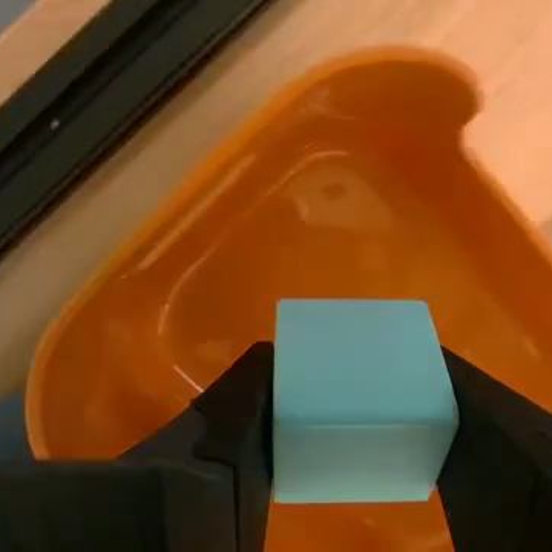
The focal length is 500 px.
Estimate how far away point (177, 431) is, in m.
0.067
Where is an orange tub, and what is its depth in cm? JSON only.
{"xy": [321, 200], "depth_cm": 14.4}
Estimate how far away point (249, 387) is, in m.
0.081
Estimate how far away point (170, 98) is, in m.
0.136
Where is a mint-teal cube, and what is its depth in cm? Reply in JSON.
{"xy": [364, 376], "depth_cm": 8.5}
